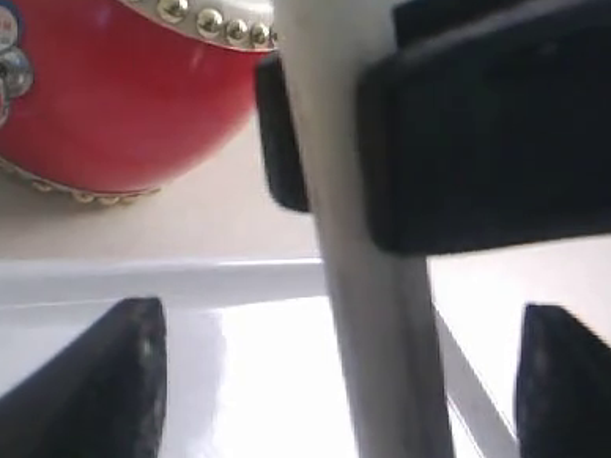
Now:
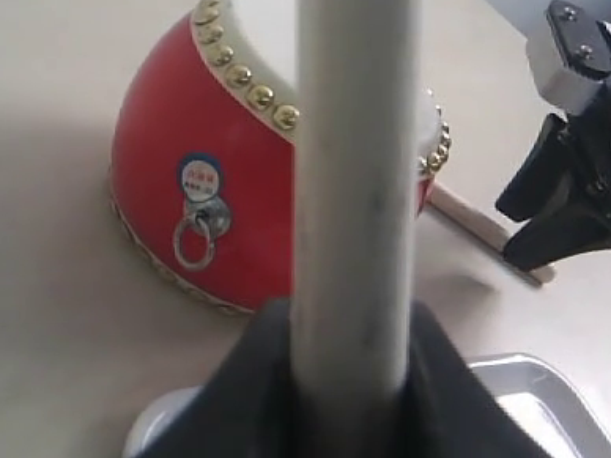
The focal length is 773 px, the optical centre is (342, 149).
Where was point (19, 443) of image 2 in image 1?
out of view
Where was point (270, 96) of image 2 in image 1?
out of view
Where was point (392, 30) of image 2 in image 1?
moved
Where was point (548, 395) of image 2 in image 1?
hidden
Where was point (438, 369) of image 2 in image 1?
on the gripper
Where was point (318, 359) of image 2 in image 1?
moved
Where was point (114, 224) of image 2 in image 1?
out of view
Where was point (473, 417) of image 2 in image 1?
on the gripper
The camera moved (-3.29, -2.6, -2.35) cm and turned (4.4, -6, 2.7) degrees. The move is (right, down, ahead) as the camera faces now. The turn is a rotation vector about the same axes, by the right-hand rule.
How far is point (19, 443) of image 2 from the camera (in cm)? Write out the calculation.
Match in image 1: out of view, so can't triangulate
Depth by eye ~ 24.3 cm
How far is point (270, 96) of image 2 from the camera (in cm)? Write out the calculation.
Match in image 1: out of view, so can't triangulate
Depth by eye ~ 28.1 cm
